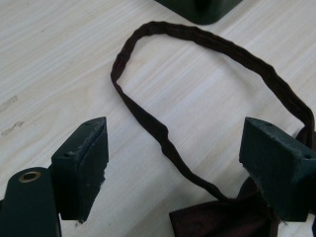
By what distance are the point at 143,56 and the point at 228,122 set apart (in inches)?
3.63

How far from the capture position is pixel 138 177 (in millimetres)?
144

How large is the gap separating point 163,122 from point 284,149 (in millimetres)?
97

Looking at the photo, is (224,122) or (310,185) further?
(224,122)

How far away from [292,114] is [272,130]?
9.0 centimetres

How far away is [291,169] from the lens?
2.69 inches

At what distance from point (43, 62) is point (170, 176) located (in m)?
0.15

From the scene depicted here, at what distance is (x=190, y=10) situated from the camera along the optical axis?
0.20 m

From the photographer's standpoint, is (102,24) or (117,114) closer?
(117,114)

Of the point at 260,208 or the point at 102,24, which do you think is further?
the point at 102,24

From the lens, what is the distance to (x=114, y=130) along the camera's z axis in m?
0.16

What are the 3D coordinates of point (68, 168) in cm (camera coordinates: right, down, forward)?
(-2.8, 1.6, 6.7)

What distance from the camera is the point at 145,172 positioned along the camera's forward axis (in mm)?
145

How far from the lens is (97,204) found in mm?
138

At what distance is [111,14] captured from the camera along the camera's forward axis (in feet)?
0.71

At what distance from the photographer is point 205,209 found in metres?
0.13

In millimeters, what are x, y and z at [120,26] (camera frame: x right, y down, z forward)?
(-37, -91, 209)

